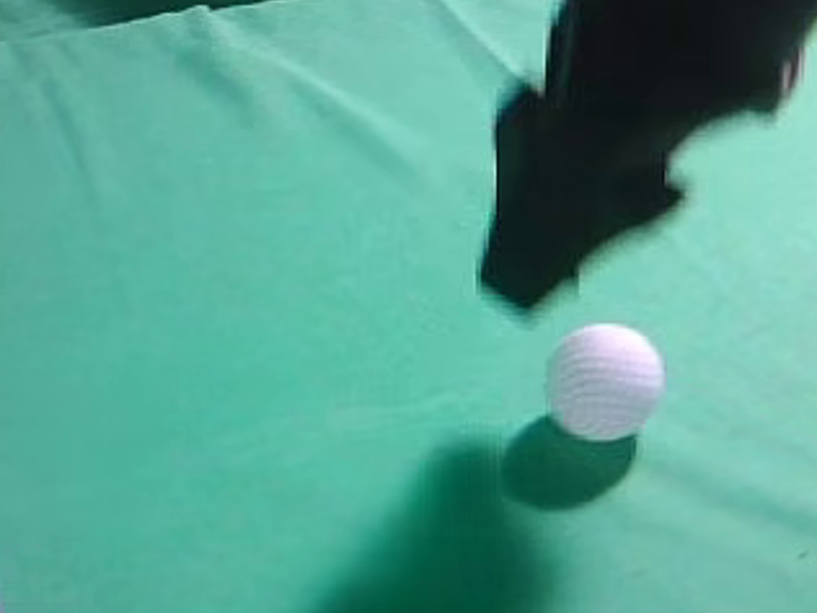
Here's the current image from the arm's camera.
is a 60 mm opening between the fingers too small for the ball at (603,371)? (Y/N)
N.
Left or right: in which direction does the ball at (603,371) need to move to be horizontally centred, with the camera kept still?
Left.
